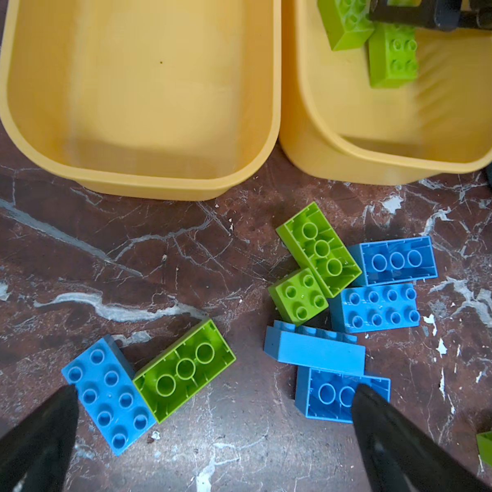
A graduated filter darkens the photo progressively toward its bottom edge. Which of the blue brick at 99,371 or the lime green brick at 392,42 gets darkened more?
The blue brick.
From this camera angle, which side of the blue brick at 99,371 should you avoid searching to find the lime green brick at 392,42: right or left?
Left.
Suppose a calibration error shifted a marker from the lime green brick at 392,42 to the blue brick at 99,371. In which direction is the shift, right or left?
Left.
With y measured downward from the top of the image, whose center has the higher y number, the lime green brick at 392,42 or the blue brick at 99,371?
The blue brick.
